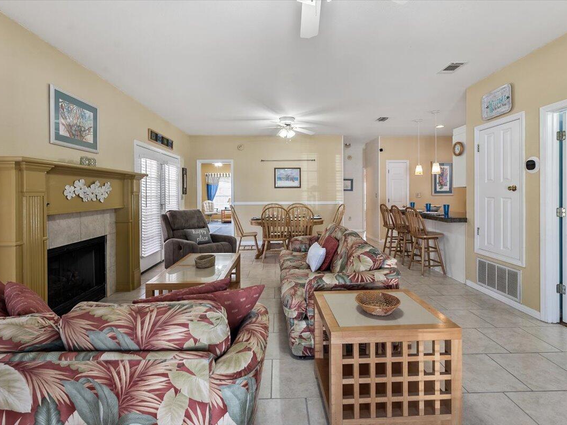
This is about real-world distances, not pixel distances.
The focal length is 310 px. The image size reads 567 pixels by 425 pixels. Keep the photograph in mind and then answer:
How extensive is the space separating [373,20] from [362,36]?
9.9 inches

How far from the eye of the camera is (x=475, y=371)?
2044mm

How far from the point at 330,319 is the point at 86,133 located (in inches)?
130

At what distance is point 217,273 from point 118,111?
271 cm

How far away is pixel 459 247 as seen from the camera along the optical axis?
13.8 ft

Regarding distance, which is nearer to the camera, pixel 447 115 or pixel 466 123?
pixel 466 123

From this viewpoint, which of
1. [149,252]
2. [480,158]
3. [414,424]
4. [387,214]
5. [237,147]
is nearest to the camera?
[414,424]

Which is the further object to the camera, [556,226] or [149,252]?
[149,252]

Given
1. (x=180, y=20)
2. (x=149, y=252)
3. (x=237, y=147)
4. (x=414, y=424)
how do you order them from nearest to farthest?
1. (x=414, y=424)
2. (x=180, y=20)
3. (x=149, y=252)
4. (x=237, y=147)

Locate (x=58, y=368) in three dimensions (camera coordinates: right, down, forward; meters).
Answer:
(-0.58, 0.40, 0.81)

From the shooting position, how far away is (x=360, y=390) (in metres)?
1.64

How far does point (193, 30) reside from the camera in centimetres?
262

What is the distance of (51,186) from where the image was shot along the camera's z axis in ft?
8.83

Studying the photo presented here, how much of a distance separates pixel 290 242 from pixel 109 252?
226 cm

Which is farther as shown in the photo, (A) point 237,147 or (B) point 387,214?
(A) point 237,147

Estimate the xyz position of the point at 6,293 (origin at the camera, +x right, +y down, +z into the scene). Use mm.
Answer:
(-1007, 294, 1141)

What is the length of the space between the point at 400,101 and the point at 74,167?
4.25 m

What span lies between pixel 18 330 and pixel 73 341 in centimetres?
16

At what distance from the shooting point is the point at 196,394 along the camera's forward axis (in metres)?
0.84

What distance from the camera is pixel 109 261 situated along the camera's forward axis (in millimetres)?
3798

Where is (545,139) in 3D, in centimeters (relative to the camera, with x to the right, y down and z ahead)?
(243, -67, 284)

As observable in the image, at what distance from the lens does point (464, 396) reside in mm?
1794

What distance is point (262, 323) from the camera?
1.26m
